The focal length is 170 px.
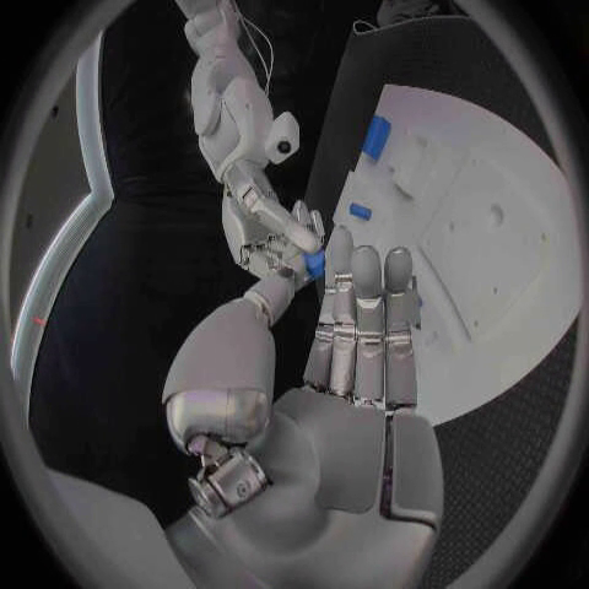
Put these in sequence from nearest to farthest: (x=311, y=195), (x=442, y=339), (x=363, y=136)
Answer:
(x=442, y=339)
(x=363, y=136)
(x=311, y=195)

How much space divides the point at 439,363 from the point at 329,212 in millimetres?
394

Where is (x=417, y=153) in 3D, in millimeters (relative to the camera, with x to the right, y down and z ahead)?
(163, -153, 156)

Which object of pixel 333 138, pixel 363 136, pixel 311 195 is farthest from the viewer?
pixel 311 195

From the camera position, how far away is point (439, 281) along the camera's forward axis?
14.3 cm

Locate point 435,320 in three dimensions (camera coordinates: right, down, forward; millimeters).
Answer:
(152, 22, 144)

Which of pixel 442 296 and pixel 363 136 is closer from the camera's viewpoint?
pixel 442 296

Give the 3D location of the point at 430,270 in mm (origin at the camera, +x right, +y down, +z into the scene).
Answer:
(157, -24, 157)

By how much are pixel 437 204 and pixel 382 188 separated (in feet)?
0.370

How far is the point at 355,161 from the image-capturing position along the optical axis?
1.034 feet

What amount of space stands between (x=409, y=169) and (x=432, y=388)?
22.7cm

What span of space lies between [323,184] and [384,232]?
32.7 cm

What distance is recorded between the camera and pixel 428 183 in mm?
149

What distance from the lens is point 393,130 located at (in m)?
0.193

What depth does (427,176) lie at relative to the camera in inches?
5.85

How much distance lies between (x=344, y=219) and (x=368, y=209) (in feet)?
0.293

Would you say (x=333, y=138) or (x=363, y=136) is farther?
(x=333, y=138)

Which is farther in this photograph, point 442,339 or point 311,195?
point 311,195

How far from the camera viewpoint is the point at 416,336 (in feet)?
0.546

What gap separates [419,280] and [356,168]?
24.2 centimetres

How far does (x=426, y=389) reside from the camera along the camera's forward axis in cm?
14.8

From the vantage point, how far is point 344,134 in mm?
352

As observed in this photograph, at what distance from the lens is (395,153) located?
0.195 meters
